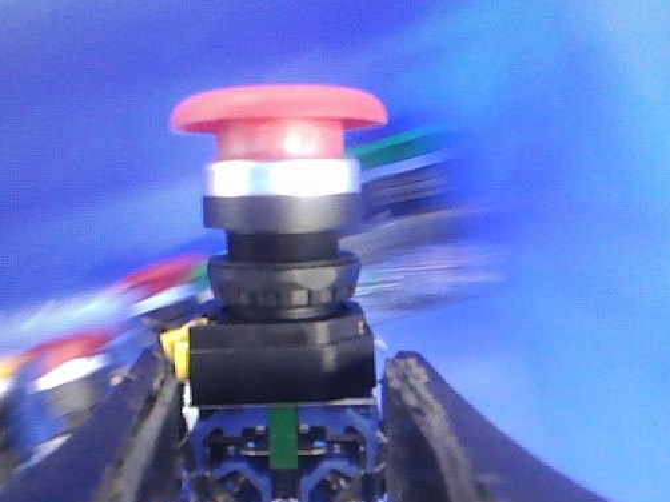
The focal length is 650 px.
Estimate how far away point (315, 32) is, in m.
0.243
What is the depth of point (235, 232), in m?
0.112
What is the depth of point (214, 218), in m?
0.113
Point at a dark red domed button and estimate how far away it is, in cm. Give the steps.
Location: (259, 122)
Opposite edges: (171, 122), (385, 122)
Apparent size = 385 − 171 = 214 px
True size ≈ 3.7 cm
Depth = focal length × true size ÷ apparent size = 650 × 3.7 ÷ 214 = 11.2 cm
